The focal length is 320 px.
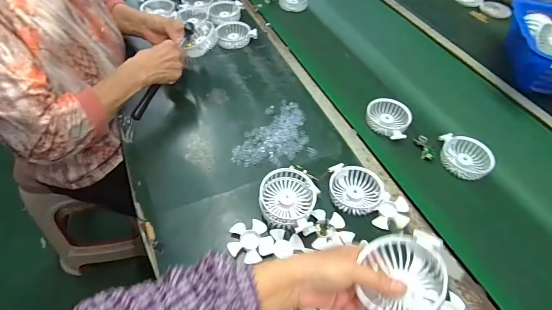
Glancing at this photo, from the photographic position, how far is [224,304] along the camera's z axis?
0.301m

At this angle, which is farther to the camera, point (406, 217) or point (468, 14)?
point (468, 14)

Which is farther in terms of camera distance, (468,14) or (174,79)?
(468,14)

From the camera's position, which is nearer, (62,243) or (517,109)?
(517,109)

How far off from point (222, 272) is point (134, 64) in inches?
18.25

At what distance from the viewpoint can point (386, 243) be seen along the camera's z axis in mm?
369

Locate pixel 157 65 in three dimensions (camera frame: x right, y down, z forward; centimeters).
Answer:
(-23.2, -17.5, 63.4)

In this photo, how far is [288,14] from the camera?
1045 millimetres

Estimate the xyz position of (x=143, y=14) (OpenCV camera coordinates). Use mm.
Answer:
(-313, -330, 764)

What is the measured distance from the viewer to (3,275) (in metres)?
1.330

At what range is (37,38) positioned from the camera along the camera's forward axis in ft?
1.763

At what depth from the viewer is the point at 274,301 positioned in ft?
1.108

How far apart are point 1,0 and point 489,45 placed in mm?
1222

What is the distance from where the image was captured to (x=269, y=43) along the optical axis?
34.27 inches

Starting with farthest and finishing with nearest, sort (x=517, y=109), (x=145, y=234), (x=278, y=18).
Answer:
(x=278, y=18) > (x=517, y=109) > (x=145, y=234)

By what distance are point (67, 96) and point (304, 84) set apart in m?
0.478

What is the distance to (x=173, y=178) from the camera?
61.1cm

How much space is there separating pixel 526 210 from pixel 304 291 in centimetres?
64.0

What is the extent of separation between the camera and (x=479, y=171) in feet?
2.031

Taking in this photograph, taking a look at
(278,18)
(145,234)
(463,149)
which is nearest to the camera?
(145,234)

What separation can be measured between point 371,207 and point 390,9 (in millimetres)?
803

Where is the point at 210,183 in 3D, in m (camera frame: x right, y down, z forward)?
(-0.123, 0.054, 0.606)

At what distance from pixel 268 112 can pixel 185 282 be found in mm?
454
